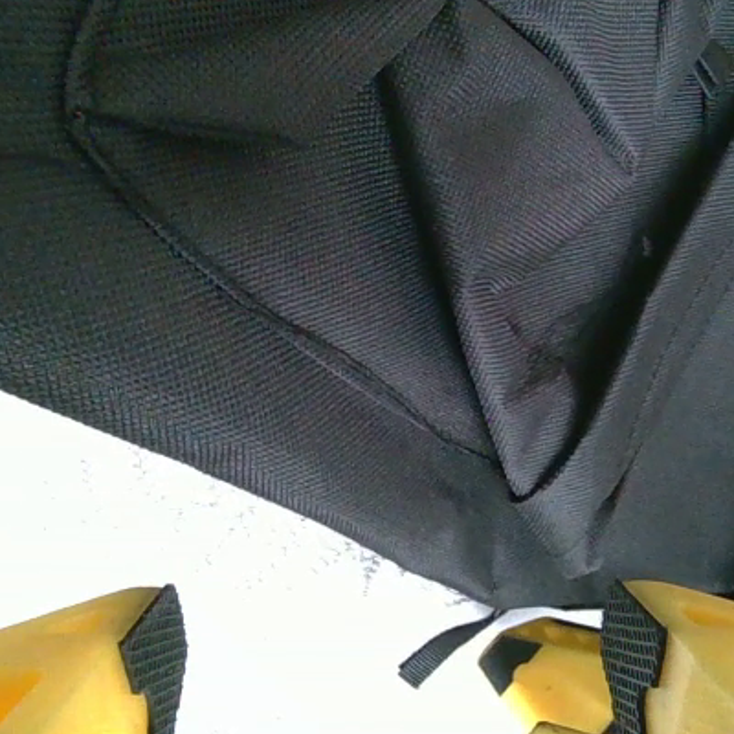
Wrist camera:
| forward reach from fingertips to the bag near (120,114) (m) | 0.031 |
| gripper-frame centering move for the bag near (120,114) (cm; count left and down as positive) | [3.7, -5.9] |
